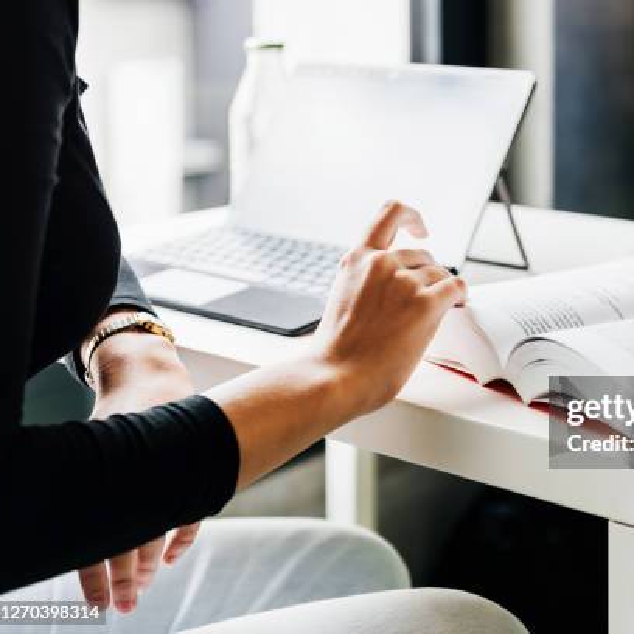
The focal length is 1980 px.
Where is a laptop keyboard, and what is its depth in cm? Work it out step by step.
Position in the image: (254, 258)
Opposite edges: (139, 254), (336, 269)
Size in the image = sqrt((336 - 139)^2 + (269 - 254)^2) = 198 px
Actual size: about 15.7 cm
Distance from the camera = focal length * actual size / size in the image = 1980 * 15.7 / 198 = 157.0 cm
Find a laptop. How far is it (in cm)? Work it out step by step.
Position in the image: (344, 188)
Opposite edges: (157, 303), (530, 73)
Size in the image = sqrt((530 - 157)^2 + (303 - 73)^2) = 438 px
Actual size: about 34.9 cm
Distance from the camera = focal length * actual size / size in the image = 1980 * 34.9 / 438 = 157.8 cm
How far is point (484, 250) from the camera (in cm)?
165.5
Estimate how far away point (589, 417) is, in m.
1.22
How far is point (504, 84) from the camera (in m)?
1.52
